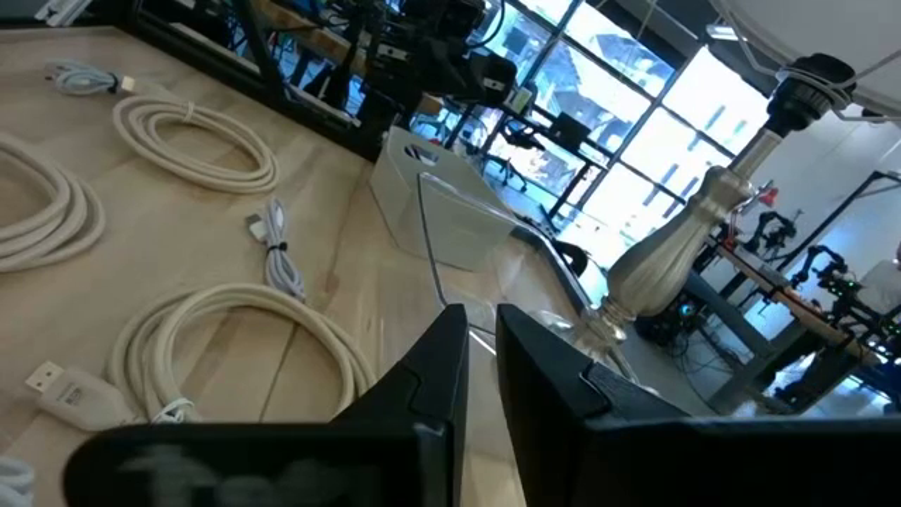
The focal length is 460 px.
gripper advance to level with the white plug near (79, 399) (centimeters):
7.1
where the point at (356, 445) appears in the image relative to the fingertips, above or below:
below
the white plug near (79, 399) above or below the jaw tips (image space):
below
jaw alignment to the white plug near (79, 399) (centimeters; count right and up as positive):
[-17.5, -7.7]
